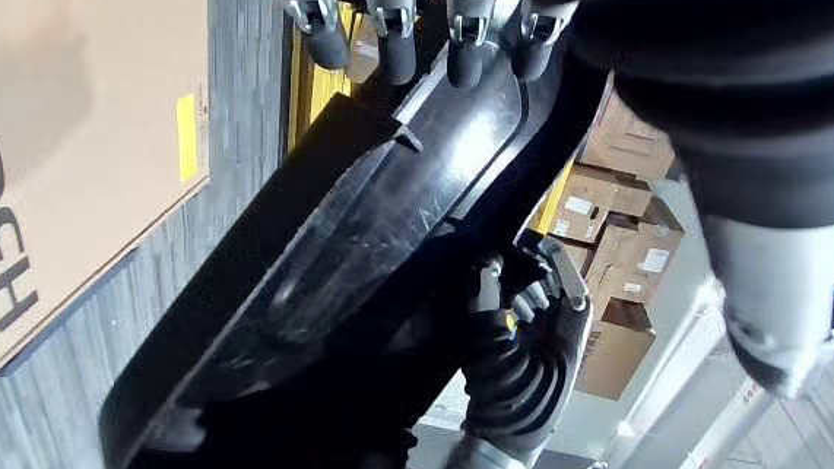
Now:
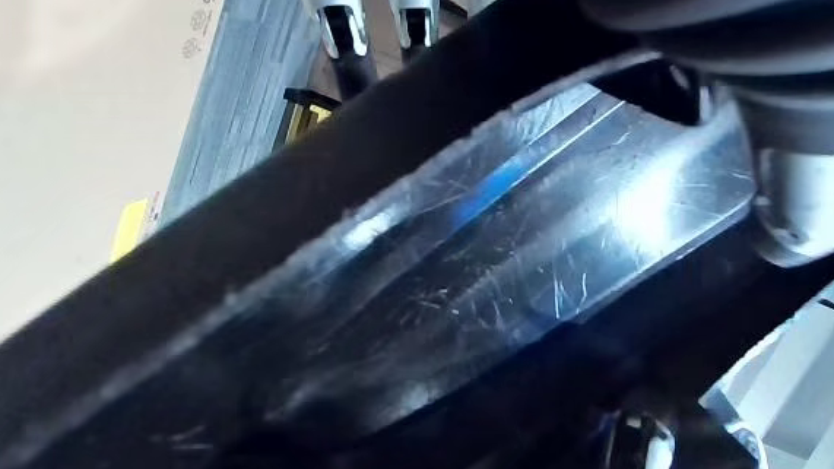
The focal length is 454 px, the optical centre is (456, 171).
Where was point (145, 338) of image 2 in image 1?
moved
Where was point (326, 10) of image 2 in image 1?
on the gripper
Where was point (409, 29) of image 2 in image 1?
on the gripper
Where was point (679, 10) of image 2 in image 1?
on the gripper
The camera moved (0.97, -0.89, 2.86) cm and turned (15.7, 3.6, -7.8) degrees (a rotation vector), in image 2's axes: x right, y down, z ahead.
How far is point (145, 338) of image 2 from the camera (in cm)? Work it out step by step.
In image 1: it moved, so can't triangulate
Depth by eye ≈ 7.5 cm
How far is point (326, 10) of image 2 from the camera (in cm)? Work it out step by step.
In image 1: it moves with the camera, so can't triangulate
Depth by eye ≈ 15.0 cm
